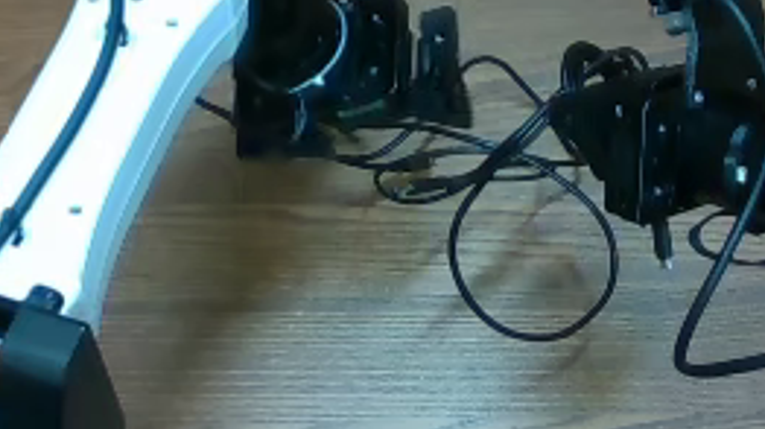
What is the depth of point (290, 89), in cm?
70.3
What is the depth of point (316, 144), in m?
0.82
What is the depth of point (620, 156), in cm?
70.9
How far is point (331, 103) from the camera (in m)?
0.72
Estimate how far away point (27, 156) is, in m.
0.50
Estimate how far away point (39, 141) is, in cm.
50.3
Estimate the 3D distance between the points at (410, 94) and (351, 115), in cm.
3.4
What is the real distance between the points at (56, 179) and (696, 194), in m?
0.32
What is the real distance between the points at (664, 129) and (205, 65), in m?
0.23
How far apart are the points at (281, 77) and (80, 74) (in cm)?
18.7
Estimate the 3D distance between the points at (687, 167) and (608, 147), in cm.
7.5
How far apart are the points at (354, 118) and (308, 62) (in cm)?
4.9
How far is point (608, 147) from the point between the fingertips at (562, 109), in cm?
4.1
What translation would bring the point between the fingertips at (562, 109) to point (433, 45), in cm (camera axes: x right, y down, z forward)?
-7.2, -3.4, -1.5
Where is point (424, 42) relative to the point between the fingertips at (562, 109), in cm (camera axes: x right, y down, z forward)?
-7.6, -3.6, -1.1
